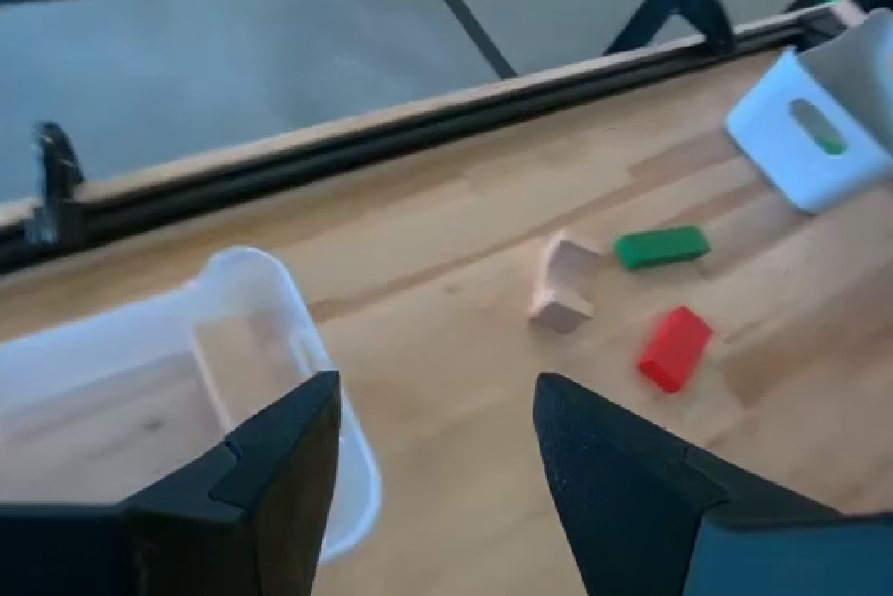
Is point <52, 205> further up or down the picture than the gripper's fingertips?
Up
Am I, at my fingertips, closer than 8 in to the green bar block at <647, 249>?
Nope
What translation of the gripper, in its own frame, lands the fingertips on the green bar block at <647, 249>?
Right: 7.0 in / down: 1.8 in / forward: 12.0 in
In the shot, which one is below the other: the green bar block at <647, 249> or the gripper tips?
The gripper tips
